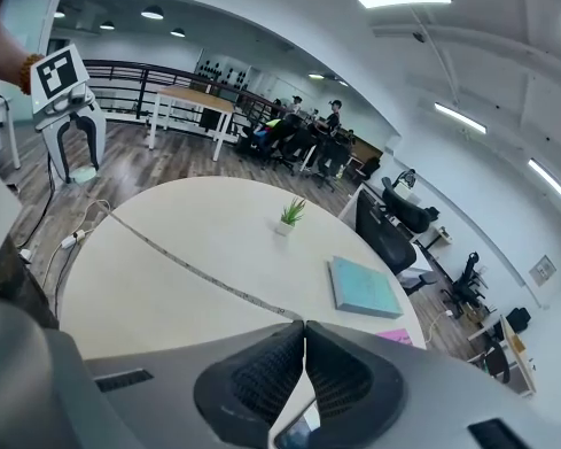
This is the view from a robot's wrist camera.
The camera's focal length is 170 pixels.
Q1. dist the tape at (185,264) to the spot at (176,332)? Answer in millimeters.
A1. Around 140 mm, point to point.

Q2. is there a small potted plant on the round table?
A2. Yes, there is.

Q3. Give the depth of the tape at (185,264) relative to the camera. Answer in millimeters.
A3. Approximately 339 mm.

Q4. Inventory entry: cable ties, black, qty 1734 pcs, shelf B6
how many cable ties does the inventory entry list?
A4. The entry lists 1734 pcs of cable ties.

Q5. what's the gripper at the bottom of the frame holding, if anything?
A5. Nothing.

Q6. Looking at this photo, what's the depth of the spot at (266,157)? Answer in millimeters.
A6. The depth is 3096 mm.

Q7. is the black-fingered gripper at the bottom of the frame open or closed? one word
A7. Closed

